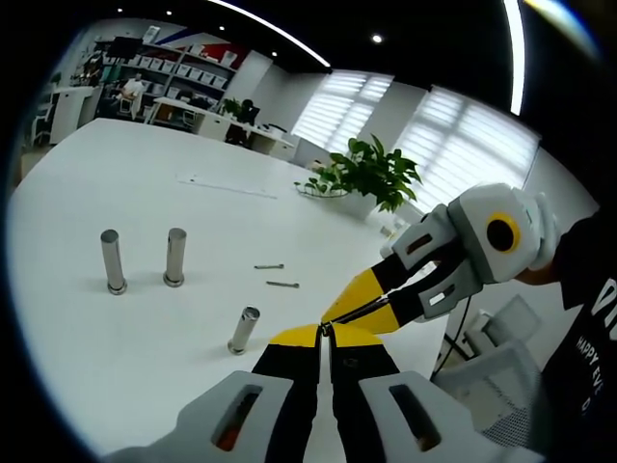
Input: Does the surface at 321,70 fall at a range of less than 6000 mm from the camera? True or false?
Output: true
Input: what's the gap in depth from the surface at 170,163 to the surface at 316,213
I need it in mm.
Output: roughly 247 mm
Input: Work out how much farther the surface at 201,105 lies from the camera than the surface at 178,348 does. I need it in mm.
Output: roughly 2376 mm
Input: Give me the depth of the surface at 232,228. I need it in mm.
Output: roughly 338 mm
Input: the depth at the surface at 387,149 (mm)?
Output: roughly 2594 mm
